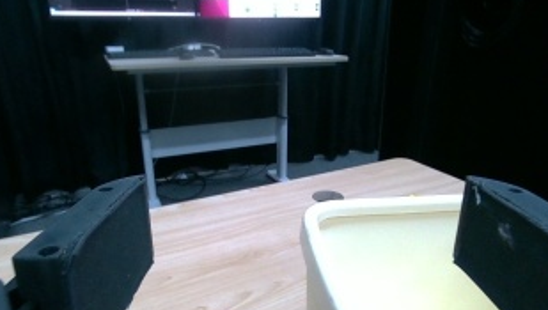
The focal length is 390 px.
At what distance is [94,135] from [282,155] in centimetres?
98.7

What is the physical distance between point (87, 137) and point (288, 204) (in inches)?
64.74

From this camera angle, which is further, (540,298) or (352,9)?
(352,9)

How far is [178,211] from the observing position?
0.554 m

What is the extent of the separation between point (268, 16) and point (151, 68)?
0.698 meters

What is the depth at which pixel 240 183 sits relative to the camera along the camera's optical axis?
220.8cm

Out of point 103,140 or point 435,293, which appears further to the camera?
point 103,140

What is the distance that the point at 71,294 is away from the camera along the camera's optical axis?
63 millimetres

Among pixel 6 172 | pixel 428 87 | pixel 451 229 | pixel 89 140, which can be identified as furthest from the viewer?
pixel 89 140

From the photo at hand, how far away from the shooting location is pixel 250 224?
0.525m

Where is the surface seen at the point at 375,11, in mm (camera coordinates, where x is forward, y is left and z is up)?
(2484, -636, 902)

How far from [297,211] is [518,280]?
1.600 ft

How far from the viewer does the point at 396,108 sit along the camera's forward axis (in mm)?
1574

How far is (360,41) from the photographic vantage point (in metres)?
2.475

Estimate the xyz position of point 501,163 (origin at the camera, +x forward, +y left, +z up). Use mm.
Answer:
(1331, -780, -32)

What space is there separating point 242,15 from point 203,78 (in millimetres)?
400

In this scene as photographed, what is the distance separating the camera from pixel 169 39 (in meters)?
1.977

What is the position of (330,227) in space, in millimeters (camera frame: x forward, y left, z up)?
(271, -40, -52)

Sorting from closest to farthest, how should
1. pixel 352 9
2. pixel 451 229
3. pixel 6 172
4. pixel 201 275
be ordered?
pixel 451 229 < pixel 201 275 < pixel 6 172 < pixel 352 9

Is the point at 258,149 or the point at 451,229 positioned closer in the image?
the point at 451,229

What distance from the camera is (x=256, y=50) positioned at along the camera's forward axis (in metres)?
1.815

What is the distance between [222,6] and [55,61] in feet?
2.676

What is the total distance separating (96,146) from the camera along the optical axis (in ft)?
6.354
